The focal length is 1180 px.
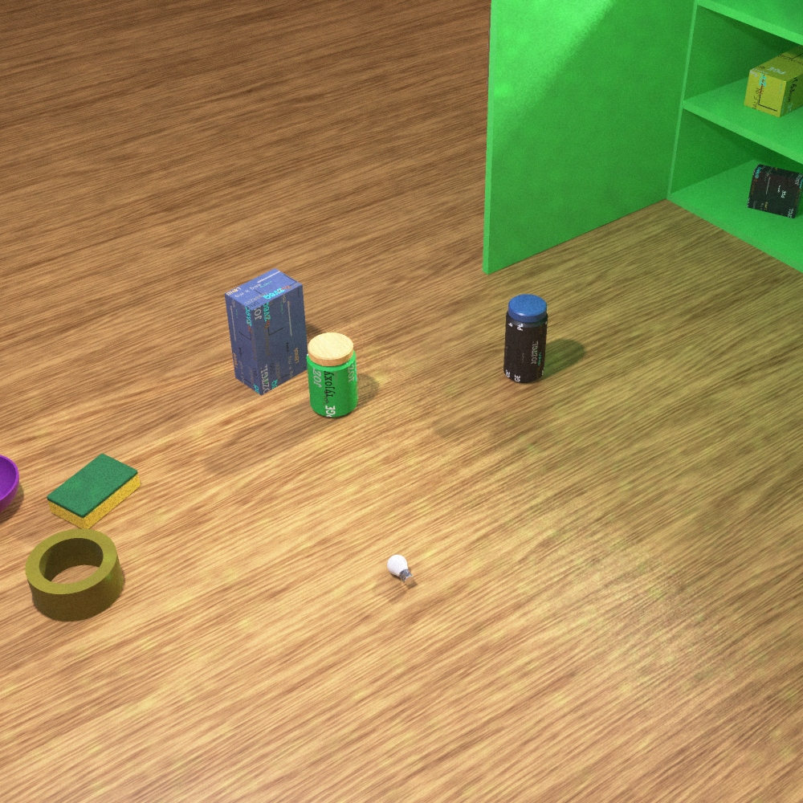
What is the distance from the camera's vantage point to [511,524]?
152.8 cm

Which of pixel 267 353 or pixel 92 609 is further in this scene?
pixel 267 353

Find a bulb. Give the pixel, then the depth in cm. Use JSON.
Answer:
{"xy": [400, 568], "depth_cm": 144.4}

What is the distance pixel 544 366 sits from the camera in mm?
1761

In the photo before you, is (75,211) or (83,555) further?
(75,211)

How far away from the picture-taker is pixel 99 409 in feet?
5.666

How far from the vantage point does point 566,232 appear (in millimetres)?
2058

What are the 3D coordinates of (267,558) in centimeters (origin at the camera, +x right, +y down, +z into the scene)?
(-16.8, 19.7, 148.8)

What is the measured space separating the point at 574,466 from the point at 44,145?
137.8 centimetres

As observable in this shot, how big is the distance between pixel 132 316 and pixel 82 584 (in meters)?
0.629

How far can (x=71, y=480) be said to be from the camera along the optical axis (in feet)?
5.129

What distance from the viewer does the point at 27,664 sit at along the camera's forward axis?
1362mm

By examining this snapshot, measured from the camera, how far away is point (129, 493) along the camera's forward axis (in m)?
1.579

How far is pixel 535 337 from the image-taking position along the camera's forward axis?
1703 millimetres

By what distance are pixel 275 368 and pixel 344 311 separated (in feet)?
0.720

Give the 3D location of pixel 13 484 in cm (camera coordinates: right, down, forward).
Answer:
(-51.7, 11.1, 157.4)

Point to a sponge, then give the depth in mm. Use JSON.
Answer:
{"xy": [93, 491], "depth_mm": 1546}

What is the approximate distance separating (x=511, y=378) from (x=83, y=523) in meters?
0.648

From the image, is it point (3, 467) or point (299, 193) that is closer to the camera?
point (3, 467)
